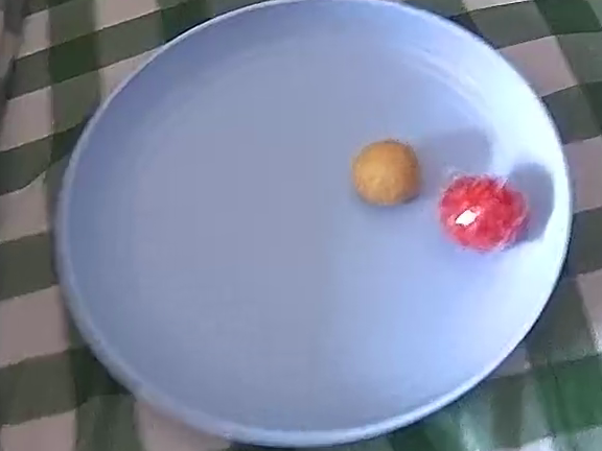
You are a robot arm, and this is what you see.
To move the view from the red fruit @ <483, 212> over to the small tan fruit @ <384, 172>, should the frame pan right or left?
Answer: Left.
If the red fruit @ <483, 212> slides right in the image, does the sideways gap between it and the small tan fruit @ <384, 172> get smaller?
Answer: No.
